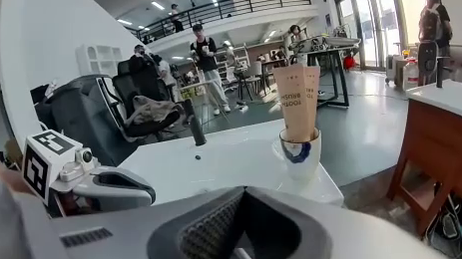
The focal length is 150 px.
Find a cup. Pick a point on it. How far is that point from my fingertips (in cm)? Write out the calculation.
Where the fingertips would meet: pixel (239, 185), depth ≈ 10.7 cm
Cup: pixel (300, 154), depth ≈ 24.6 cm
Forward = object depth − fingertip depth = 24.6 − 10.7 = 13.9 cm
Right of the fingertips ≈ 9.6 cm
Down from the fingertips ≈ 1.6 cm
Straight-line distance = √(forward² + right² + down²) = √(13.9² + 9.6² + 1.6²) = 17.0 cm
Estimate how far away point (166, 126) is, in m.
1.263
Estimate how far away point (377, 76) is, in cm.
300.2
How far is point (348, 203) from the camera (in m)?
0.787
